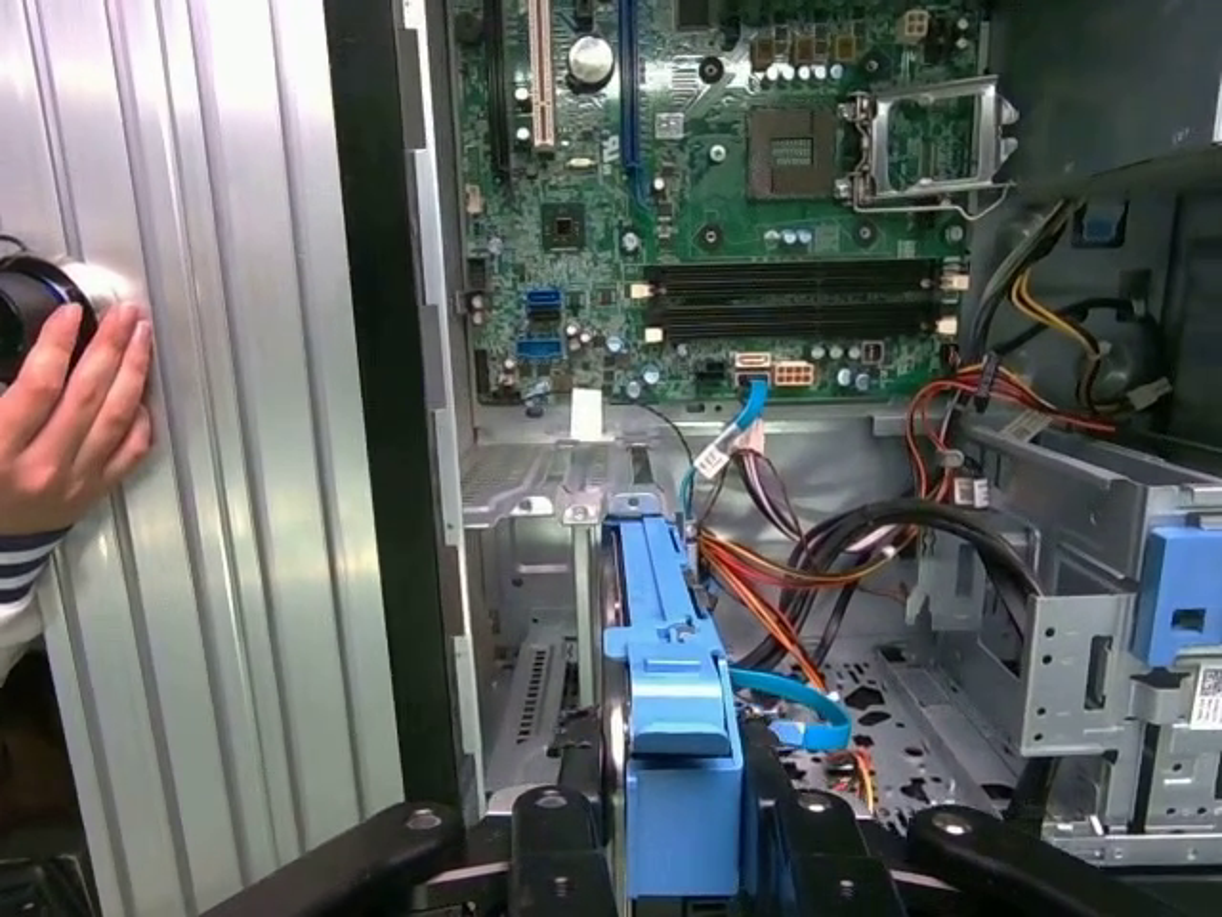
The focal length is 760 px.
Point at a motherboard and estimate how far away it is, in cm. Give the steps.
Pixel: (676, 243)
Edges: (463, 201), (949, 201)
Apparent size = 949 - 463 = 486 px
True size ~ 22.7 cm
Distance from the camera = focal length * true size / apparent size = 760 * 22.7 / 486 = 35.5 cm
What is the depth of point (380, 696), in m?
0.442
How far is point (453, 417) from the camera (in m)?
0.233
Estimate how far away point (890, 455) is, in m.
0.398
